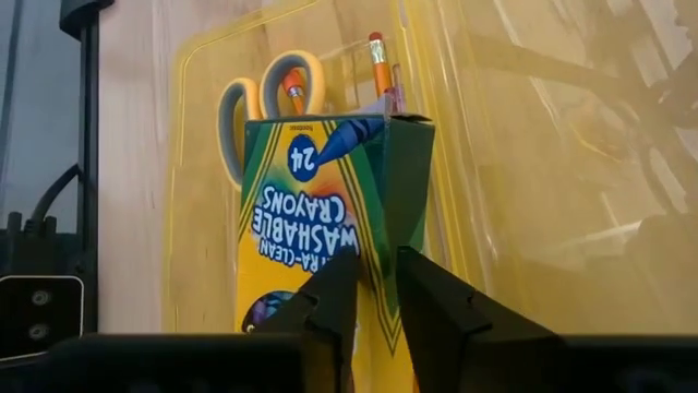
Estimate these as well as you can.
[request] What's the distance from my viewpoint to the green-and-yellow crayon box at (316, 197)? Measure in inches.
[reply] 4.3
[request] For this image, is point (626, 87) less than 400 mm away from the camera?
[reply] Yes.
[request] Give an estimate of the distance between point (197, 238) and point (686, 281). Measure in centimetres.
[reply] 22.9
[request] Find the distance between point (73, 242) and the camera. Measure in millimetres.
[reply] 234
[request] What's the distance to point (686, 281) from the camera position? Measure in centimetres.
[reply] 13.1
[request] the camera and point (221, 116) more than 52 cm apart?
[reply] No.
